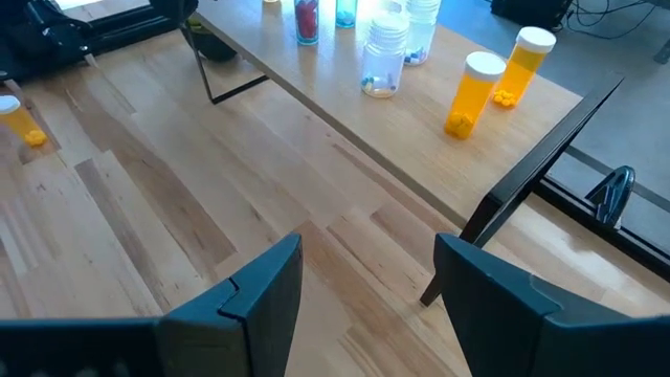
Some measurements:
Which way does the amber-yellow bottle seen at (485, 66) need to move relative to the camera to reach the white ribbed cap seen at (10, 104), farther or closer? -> farther
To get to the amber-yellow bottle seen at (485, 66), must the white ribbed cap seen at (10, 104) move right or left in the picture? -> right
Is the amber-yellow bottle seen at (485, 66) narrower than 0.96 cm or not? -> no
